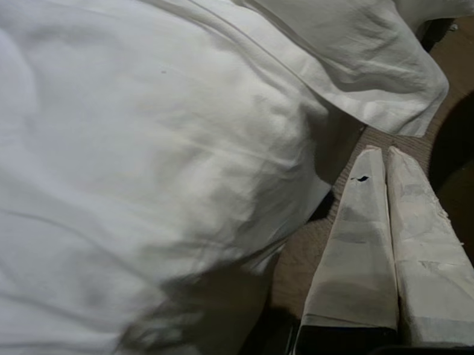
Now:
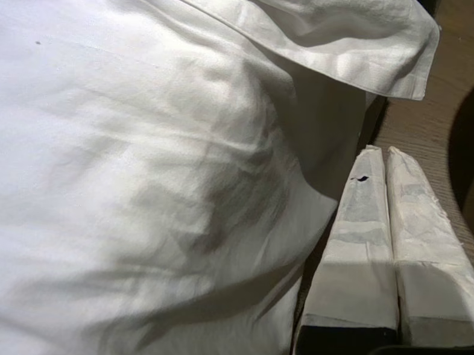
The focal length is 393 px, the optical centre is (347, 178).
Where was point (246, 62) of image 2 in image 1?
[301, 105]
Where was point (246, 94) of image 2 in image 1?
[296, 127]
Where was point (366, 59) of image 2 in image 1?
[387, 108]
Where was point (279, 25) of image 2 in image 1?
[330, 74]
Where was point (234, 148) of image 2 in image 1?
[280, 164]
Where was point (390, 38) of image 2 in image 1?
[409, 94]
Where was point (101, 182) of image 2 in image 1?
[191, 180]
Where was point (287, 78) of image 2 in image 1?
[325, 112]
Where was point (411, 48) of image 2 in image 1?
[423, 104]
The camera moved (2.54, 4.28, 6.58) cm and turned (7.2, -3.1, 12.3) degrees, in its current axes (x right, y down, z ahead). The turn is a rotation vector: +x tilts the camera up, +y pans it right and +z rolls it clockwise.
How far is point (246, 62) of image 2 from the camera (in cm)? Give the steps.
In image 1: (301, 105)
Lens distortion: small
With the camera's turn undone = (301, 105) rotated by (-7.2, 3.1, -12.3) degrees = (314, 164)
Parallax in y = 164 - 62 = 102 px
Pixels from centre = 164 - 178 = -14 px
Depth = (focal length × move down - pixels from centre × move ahead) / parallax = (393 × 4.28 - (-14) × 6.58) / 102 = (1682.04 - (-92.12)) / 102 = 1774.16 / 102 = 17.4 cm
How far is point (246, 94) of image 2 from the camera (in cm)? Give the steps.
In image 1: (296, 127)
Lens distortion: small
With the camera's turn undone = (296, 127) rotated by (-7.2, 3.1, -12.3) degrees = (313, 186)
Parallax in y = 186 - 94 = 92 px
Pixels from centre = 186 - 178 = 8 px
Depth = (focal length × move down - pixels from centre × move ahead) / parallax = (393 × 4.28 - 8 × 6.58) / 92 = (1682.04 - 52.64) / 92 = 1629.4 / 92 = 17.7 cm
